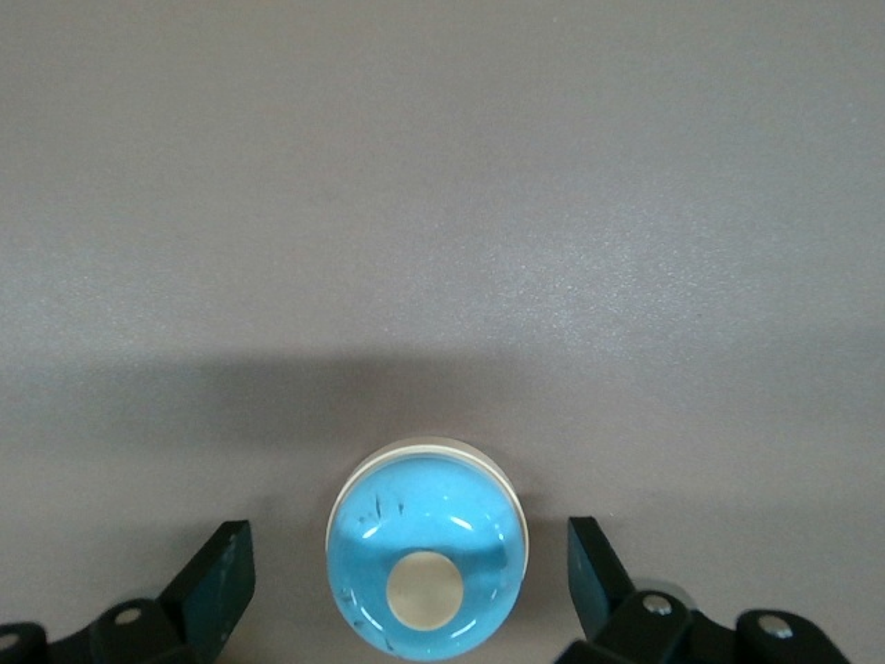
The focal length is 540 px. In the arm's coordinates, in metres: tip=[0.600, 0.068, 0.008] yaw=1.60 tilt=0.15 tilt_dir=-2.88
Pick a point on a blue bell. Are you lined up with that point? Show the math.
Blue bell: at (425, 570)
Spot straight below the gripper: (410, 529)
Gap right in the picture ~ 0.007 m
Gap up in the picture ~ -0.004 m
Picture right, in the arm's axes = (cos(yaw), sin(yaw)) = (cos(1.60), sin(1.60)) = (-0.029, 1.000)
Picture up, in the arm's axes = (-sin(yaw), cos(yaw)) = (-1.000, -0.029)
Move = gap right * picture right + gap up * picture up = 0.007 * (-0.029, 1.000) + (-0.004) * (-1.000, -0.029) = (0.004, 0.007) m
Target = tip + move = (0.600, 0.068) + (0.004, 0.007) = (0.604, 0.075) m
Length of the move = sqrt(0.004**2 + 0.007**2) = 0.008 m
Lined up (within 0.02 m)? 0.008 < 0.02, so yes
